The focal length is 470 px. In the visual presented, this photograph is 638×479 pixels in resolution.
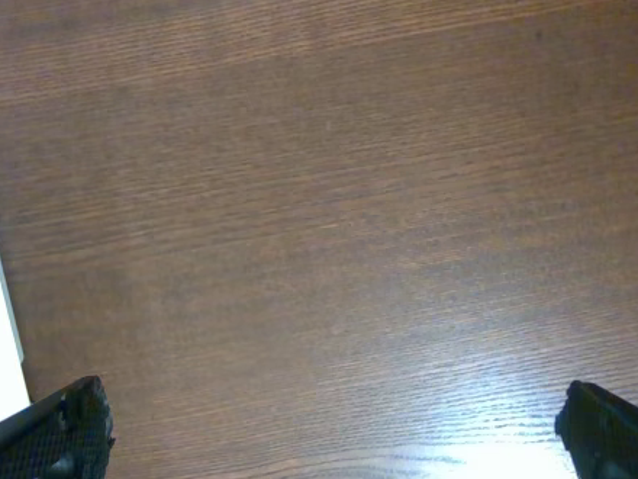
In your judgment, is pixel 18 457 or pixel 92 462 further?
pixel 92 462

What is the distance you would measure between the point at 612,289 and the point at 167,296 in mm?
283

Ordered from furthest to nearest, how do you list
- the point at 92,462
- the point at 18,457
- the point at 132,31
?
the point at 132,31 > the point at 92,462 > the point at 18,457

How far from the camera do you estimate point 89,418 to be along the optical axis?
8.9 cm

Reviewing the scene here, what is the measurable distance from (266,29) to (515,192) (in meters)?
0.185

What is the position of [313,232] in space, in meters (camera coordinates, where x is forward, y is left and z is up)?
(0.292, 0.003, 0.004)

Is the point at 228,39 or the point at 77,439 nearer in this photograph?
the point at 77,439

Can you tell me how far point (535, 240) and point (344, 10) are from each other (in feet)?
0.612

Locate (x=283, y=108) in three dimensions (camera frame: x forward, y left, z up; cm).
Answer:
(28.8, 2.1, 8.1)

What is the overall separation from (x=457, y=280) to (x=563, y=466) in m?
0.142

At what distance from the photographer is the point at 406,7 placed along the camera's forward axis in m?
0.285

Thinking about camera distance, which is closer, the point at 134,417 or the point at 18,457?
the point at 18,457

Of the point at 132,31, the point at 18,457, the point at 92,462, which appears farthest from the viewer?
the point at 132,31

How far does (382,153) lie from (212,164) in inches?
4.11

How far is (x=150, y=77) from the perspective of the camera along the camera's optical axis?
0.937ft

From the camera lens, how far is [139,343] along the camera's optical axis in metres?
0.296

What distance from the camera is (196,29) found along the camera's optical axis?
11.19 inches

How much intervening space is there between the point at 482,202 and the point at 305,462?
0.653 ft

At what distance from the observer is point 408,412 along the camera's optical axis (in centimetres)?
30.0

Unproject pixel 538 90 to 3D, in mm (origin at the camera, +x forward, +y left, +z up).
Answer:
(288, -138, 94)

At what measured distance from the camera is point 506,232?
29.3 cm

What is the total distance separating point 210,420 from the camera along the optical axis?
0.299 metres

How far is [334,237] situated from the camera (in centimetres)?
29.3
